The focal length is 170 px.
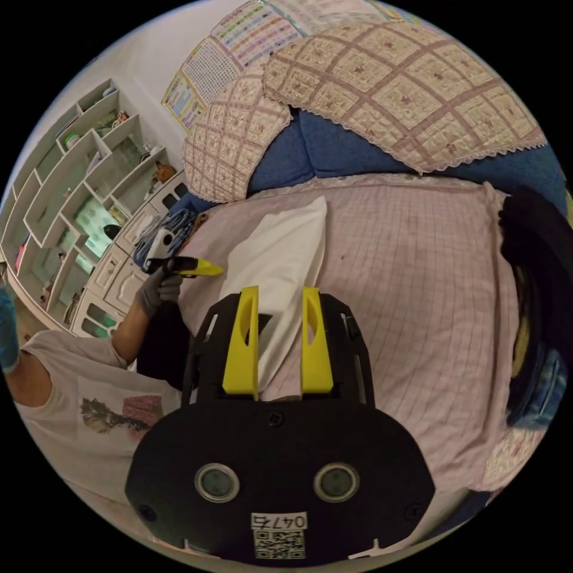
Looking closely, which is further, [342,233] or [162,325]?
[162,325]

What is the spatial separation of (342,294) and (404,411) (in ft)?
0.664

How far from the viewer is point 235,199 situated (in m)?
0.830

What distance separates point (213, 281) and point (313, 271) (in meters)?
0.325

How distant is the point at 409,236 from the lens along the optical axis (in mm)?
265

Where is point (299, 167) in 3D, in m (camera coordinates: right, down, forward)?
(0.044, -0.495, 0.569)

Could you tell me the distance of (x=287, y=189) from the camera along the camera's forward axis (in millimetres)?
640

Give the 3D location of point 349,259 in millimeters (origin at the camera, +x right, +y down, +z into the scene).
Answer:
(117, -59, 305)

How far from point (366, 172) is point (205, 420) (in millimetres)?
657

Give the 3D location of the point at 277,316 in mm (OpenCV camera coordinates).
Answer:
(-21, 46, 306)

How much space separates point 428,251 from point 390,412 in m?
0.266

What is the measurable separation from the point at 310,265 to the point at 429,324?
9.12 inches

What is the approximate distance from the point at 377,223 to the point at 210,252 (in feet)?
1.942

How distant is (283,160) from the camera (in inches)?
21.84

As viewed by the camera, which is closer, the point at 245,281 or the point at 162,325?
the point at 245,281

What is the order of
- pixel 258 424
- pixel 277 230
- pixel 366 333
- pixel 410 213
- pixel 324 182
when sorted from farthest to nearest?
pixel 324 182 → pixel 277 230 → pixel 410 213 → pixel 366 333 → pixel 258 424

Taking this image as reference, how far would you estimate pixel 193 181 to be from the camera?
3.094 ft

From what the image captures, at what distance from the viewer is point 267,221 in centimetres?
50.0

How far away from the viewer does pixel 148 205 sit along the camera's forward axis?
116.1 centimetres

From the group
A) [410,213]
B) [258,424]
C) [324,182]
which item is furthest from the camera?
[324,182]

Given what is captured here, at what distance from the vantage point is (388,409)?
0.159 meters

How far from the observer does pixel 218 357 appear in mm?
69

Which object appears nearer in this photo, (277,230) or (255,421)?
(255,421)
